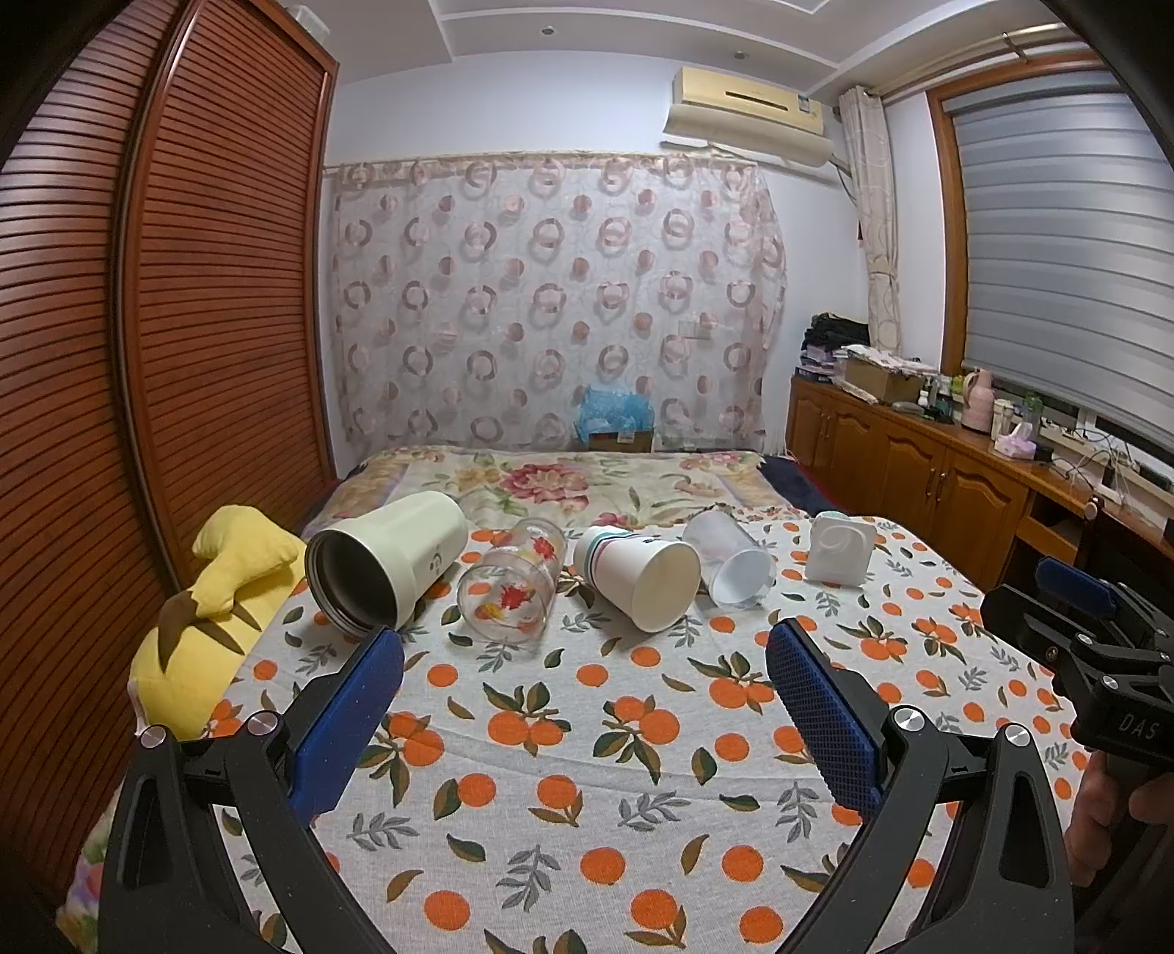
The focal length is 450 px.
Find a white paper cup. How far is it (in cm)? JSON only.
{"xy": [650, 577], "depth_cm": 30.5}
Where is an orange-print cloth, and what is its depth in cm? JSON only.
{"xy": [601, 787], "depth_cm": 20.5}
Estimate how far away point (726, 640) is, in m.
0.32
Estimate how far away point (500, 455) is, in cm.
154.4
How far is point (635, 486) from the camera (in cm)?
131.9
